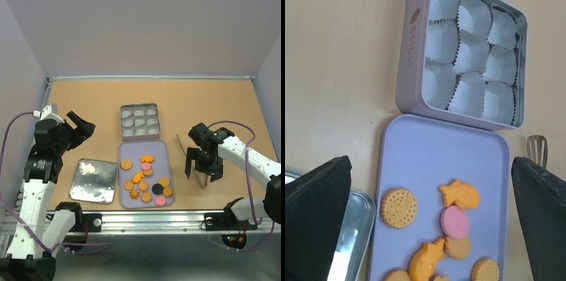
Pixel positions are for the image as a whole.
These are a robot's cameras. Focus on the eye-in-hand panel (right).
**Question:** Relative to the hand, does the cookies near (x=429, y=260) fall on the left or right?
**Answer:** left

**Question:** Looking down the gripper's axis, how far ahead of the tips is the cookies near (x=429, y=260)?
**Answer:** 4.9 cm

